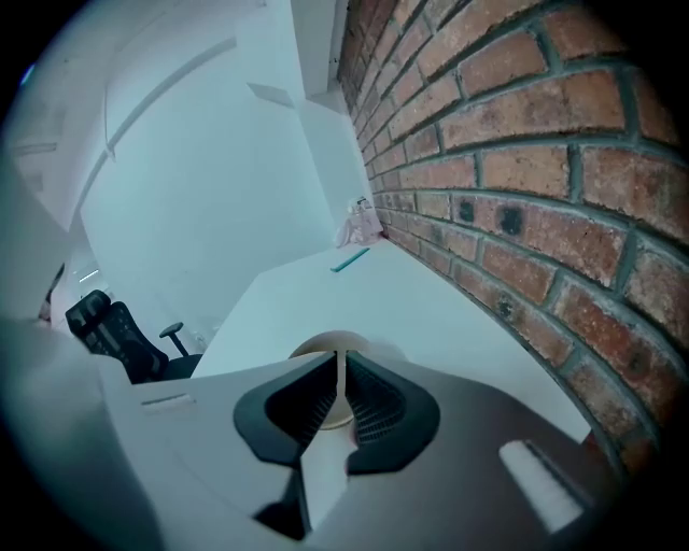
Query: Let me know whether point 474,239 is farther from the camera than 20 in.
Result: No.
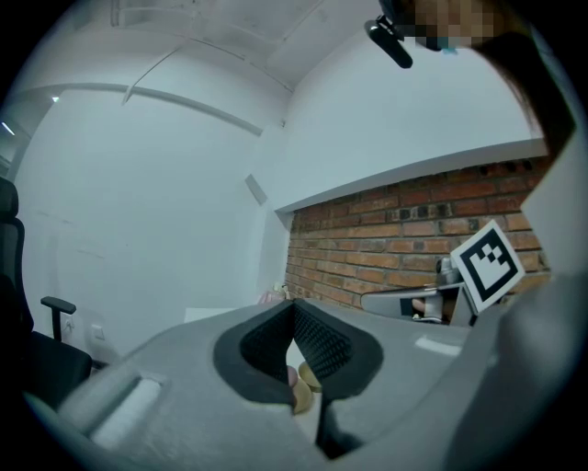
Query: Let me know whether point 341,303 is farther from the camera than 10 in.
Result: Yes.
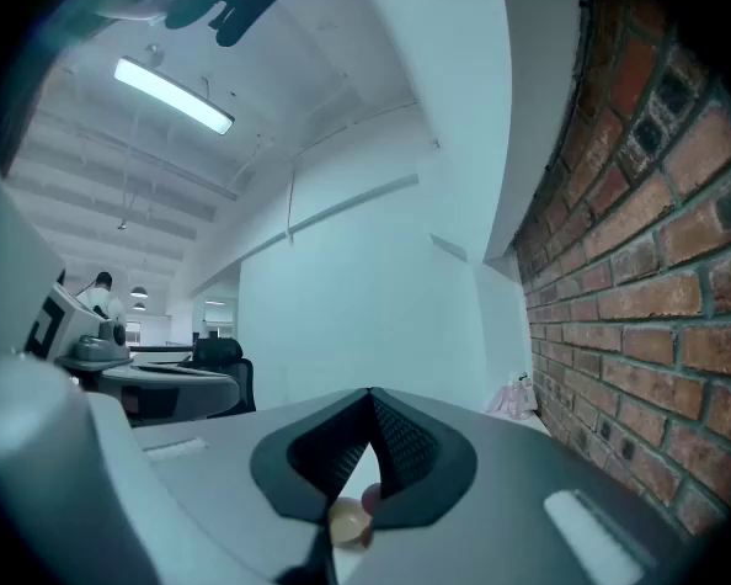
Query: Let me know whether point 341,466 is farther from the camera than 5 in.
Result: No.
